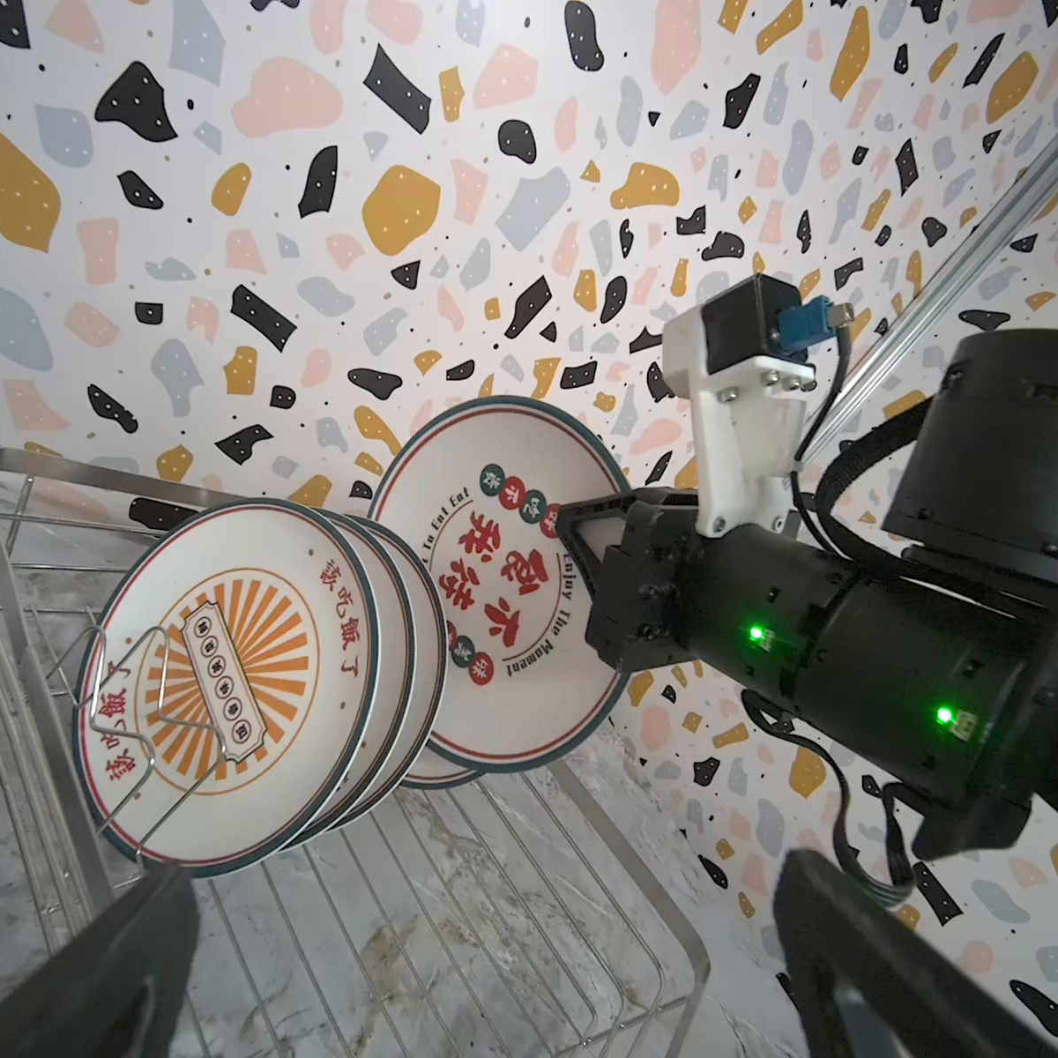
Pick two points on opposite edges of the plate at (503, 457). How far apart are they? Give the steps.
Real size ≈ 18.7 cm
Edge pixels: (472, 400), (566, 752)
Apparent size = √((566 − 472)² + (752 − 400)²) = 364 px
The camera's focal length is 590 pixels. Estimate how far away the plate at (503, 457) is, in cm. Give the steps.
Depth = focal length × real size / apparent size = 590 × 18.7 / 364 = 30.3 cm
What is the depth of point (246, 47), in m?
0.385
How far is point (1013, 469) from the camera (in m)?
0.150
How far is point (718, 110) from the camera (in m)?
0.538
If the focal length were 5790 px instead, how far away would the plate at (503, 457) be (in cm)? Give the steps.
Depth = focal length × real size / apparent size = 5790 × 18.7 / 364 = 297.5 cm
